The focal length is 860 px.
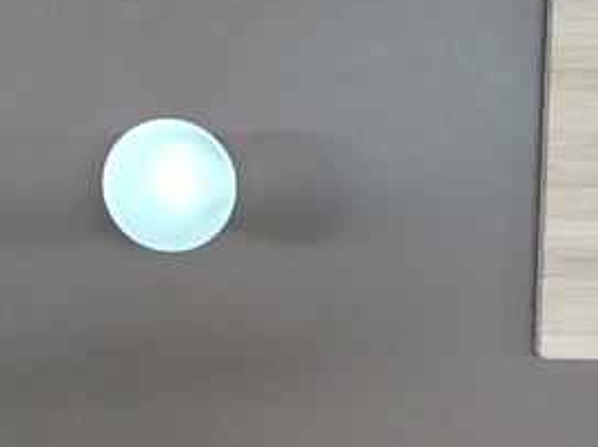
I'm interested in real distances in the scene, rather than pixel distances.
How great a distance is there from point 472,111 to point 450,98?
1.7cm

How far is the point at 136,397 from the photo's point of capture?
587 millimetres

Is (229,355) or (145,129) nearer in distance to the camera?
(145,129)

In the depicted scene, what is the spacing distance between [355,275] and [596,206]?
0.529 feet

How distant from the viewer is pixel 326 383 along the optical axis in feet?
1.89

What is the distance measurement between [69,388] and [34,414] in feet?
0.11

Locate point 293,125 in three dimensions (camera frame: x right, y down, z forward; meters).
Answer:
(-0.003, -0.064, 0.561)

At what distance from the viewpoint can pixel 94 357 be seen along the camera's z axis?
587 millimetres

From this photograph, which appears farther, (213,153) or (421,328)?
(421,328)

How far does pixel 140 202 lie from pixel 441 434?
253mm

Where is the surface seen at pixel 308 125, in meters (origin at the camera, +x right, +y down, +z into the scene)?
(0.007, -0.064, 0.560)

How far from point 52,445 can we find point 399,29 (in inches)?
14.49

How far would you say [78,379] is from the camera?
589mm

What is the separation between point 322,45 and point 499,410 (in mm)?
269

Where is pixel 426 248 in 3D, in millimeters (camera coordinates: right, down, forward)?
(84, 17, 563)

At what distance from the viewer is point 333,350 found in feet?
1.88

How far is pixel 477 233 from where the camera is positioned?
1.834 feet

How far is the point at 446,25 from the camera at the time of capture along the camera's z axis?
1.796ft

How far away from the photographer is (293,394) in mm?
579

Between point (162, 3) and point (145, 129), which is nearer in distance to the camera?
point (145, 129)

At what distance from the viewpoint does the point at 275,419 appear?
581 millimetres
